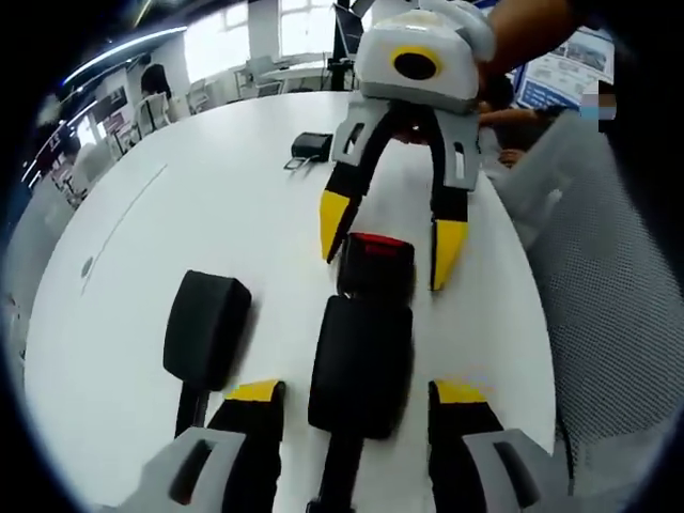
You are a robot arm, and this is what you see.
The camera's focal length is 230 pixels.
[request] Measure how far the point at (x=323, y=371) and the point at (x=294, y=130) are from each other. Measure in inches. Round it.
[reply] 15 inches
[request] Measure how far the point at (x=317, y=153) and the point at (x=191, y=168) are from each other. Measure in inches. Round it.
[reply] 9 inches
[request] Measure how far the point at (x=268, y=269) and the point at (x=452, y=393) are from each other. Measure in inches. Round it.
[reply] 6 inches
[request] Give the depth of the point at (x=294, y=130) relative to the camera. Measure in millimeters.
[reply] 318 millimeters
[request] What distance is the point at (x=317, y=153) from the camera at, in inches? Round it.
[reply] 9 inches
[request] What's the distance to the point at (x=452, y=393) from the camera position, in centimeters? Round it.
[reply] 9 centimeters
